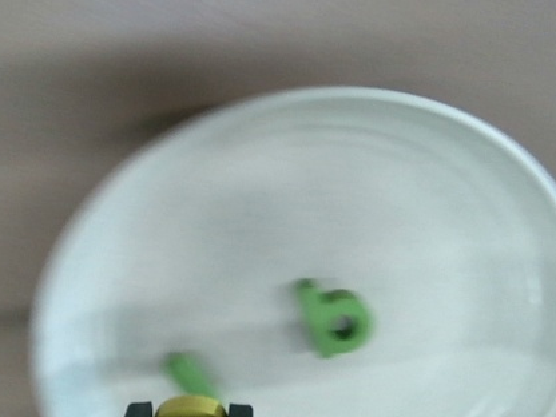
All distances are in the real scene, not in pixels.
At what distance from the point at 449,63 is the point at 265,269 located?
9.5 cm

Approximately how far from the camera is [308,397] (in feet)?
0.700

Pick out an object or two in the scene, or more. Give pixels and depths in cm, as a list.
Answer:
- beige plate [437, 234]: 19.7 cm

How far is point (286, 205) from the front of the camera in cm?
18.5

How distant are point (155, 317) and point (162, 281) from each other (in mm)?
15

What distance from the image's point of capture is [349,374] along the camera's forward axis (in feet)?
0.697

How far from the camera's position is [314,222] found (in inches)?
7.43

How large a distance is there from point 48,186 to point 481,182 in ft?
0.492

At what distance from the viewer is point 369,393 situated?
0.712 feet

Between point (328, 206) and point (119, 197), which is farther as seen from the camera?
point (328, 206)

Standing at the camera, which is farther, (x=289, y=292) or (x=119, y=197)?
(x=289, y=292)

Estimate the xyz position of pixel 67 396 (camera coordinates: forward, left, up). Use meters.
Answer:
(0.178, 0.077, -0.069)

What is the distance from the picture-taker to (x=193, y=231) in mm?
183

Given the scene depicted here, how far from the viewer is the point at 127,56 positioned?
16.7 cm

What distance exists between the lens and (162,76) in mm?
171

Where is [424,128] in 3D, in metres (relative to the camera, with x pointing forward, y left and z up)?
(0.171, -0.046, 0.025)

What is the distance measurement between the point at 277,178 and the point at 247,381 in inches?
3.38

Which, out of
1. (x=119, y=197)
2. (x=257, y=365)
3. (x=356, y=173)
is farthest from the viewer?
(x=257, y=365)
